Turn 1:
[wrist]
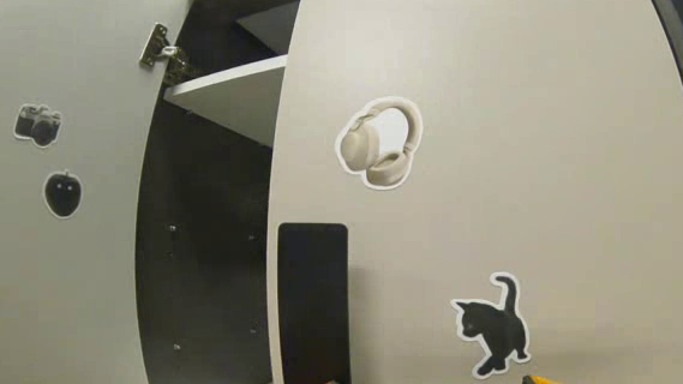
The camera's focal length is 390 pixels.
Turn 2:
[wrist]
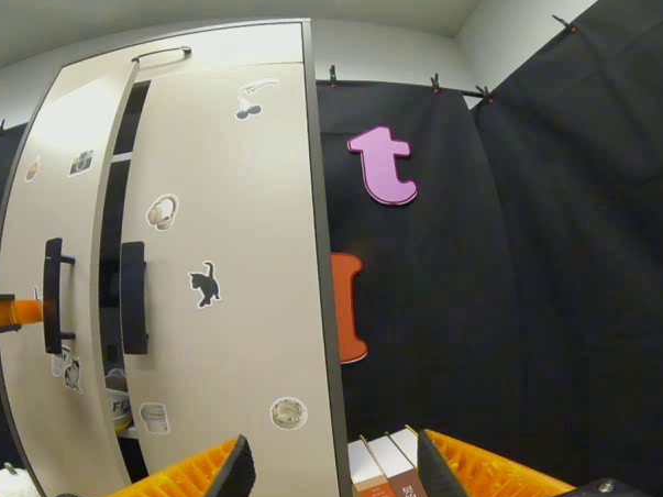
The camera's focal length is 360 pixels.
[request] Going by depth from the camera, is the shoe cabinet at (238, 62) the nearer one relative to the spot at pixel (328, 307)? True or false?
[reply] False.
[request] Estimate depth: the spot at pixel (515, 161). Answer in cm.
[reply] 95.1 centimeters.
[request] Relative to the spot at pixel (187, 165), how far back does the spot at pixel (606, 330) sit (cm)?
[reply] 16.4 centimeters.
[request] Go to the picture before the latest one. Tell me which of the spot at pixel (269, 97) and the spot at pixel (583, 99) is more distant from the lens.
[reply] The spot at pixel (269, 97).
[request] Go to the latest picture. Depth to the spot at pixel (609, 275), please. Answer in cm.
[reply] 60.9 centimeters.
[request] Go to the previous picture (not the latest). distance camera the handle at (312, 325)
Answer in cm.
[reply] 18.5 centimeters.
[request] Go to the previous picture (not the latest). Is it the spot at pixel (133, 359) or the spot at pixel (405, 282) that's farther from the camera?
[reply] The spot at pixel (133, 359).
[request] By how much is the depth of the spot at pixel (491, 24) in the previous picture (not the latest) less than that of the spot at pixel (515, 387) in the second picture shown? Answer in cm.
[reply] 58.0 centimeters.
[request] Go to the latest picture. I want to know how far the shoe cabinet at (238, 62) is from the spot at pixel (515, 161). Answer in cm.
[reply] 84.9 centimeters.
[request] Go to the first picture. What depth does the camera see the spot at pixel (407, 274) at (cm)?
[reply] 20.6 centimeters.
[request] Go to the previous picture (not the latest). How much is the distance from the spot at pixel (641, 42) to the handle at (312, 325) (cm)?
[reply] 28.4 centimeters.
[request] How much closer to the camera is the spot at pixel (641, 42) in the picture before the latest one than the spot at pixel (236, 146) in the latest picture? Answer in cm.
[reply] 27.0 centimeters.
